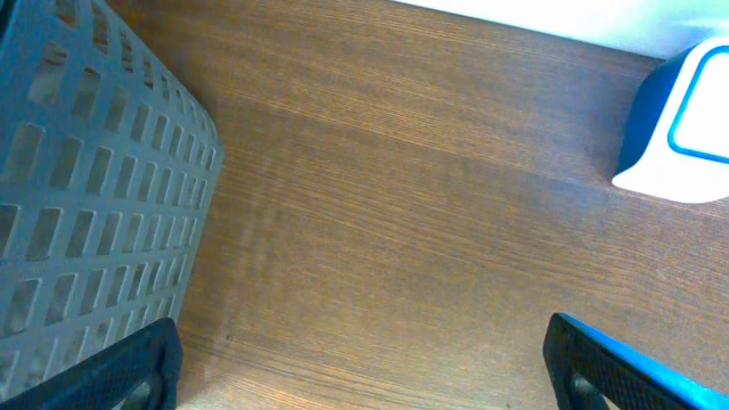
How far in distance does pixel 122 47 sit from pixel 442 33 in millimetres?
307

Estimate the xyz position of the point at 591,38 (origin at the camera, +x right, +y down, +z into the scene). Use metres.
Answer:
(0.234, -0.175, 0.378)

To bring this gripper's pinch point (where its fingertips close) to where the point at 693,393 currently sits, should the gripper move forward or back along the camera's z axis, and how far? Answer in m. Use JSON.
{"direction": "back", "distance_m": 0.033}

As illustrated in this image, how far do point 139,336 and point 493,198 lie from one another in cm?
35.2

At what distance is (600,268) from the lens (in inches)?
14.47

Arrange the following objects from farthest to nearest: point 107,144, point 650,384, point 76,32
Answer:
point 107,144 → point 76,32 → point 650,384

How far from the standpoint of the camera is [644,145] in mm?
319

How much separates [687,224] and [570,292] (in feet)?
0.446

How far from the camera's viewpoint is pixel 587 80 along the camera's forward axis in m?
0.385

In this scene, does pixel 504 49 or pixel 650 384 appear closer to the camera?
pixel 650 384

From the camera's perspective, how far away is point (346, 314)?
379 millimetres

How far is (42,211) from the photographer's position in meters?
0.177

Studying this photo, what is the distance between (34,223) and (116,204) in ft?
0.191

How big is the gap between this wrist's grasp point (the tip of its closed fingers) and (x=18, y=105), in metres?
0.173

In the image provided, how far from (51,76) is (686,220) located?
1.675 feet

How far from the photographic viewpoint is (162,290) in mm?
326

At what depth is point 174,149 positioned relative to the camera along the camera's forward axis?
11.35 inches

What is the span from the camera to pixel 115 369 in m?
0.071

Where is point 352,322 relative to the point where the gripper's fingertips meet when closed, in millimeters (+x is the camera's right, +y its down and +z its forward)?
(-13, 84, 282)

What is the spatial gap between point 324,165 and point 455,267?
6.77 inches

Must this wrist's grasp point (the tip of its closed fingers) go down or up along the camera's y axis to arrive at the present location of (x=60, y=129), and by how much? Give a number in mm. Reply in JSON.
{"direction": "up", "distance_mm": 71}

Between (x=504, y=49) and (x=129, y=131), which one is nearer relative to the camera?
(x=129, y=131)

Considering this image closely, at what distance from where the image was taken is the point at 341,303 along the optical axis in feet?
1.247

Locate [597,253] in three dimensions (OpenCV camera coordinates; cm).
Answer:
(23.3, 4.7, 36.9)

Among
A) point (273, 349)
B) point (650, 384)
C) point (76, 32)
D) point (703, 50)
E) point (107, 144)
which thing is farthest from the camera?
point (273, 349)

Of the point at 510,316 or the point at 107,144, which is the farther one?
the point at 510,316

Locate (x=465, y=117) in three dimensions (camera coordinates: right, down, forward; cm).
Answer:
(10.5, -9.4, 38.9)
